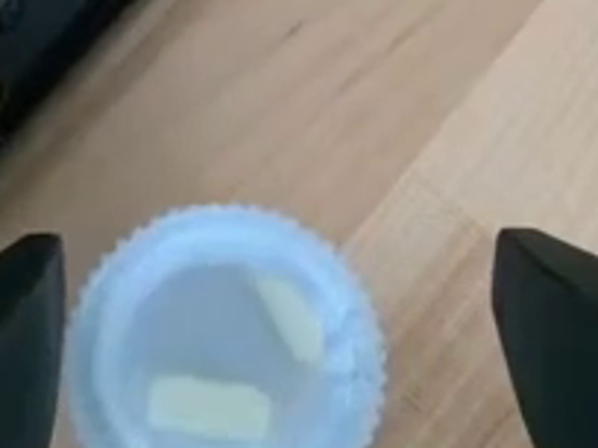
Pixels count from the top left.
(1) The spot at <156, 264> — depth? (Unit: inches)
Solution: 3.7
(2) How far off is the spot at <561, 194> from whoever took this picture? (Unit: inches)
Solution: 6.3
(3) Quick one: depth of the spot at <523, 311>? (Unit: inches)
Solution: 4.2
